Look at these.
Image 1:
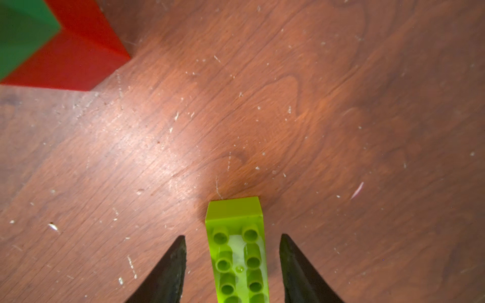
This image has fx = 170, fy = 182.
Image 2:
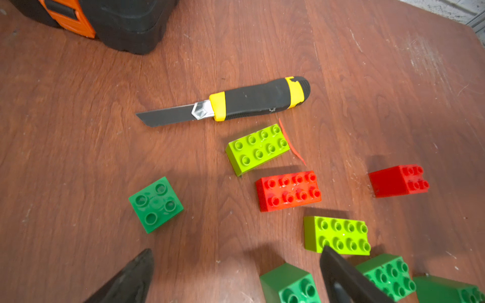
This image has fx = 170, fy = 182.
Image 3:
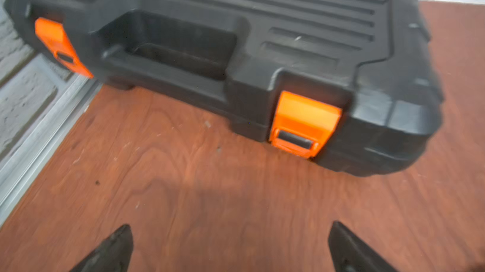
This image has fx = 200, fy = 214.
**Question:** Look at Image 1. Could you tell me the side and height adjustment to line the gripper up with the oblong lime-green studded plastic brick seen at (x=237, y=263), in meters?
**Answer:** 0.001 m to the right and 0.003 m down in the end effector's frame.

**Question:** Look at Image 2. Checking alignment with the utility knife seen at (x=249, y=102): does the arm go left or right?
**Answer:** For the utility knife seen at (x=249, y=102), it's right.

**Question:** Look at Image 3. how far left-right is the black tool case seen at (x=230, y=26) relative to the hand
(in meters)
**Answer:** Maybe 0.002 m to the left.

